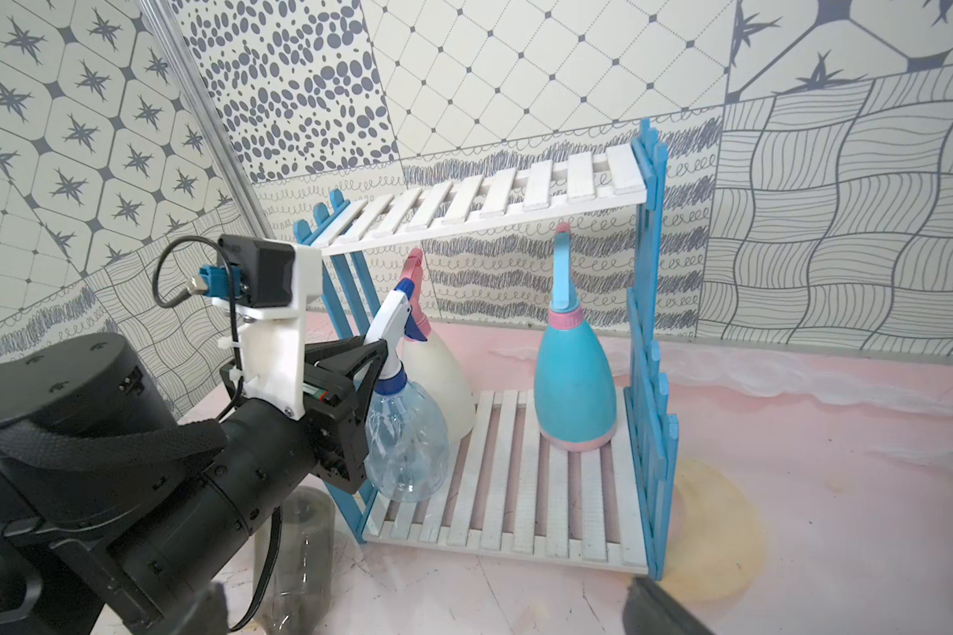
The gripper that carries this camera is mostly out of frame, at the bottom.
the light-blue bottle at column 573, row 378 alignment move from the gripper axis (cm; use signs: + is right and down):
(14.5, 10.4)
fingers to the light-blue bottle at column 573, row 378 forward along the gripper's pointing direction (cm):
29.7
